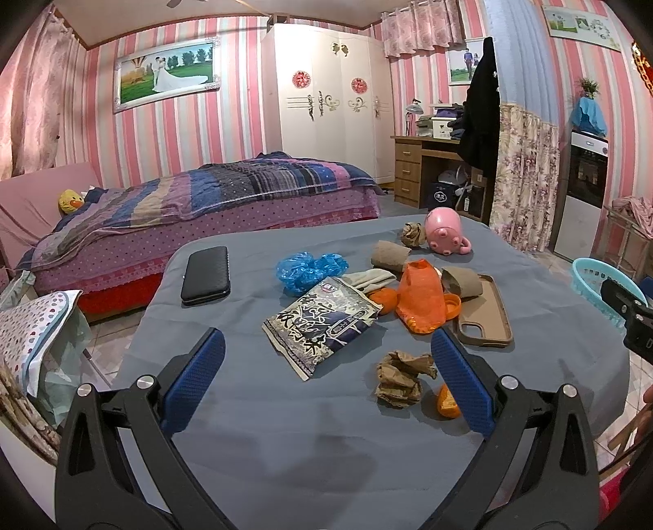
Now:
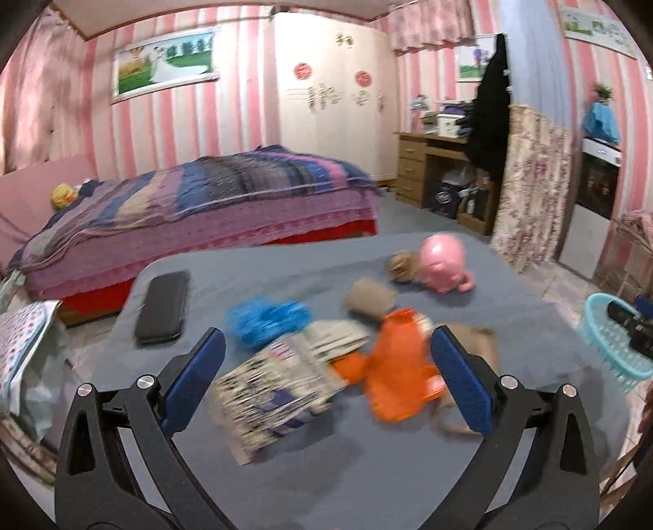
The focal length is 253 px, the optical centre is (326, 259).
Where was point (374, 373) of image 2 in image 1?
[403, 303]
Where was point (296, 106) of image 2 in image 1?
[295, 113]
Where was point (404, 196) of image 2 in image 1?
[402, 197]
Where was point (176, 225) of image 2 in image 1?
[191, 224]
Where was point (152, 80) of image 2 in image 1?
[154, 90]
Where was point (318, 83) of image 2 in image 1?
[317, 91]
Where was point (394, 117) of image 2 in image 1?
[390, 122]
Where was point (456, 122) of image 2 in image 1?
[449, 125]
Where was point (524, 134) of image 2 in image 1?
[512, 130]
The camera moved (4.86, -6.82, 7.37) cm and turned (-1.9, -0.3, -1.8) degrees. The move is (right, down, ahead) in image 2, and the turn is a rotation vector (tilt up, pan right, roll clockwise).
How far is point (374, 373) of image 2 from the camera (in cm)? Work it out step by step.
In image 1: (403, 303)
Lens distortion: too large to triangulate
Depth ≈ 24.0 cm
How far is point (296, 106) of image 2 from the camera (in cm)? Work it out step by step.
In image 1: (295, 113)
Lens distortion: too large to triangulate
Depth ≈ 220.6 cm
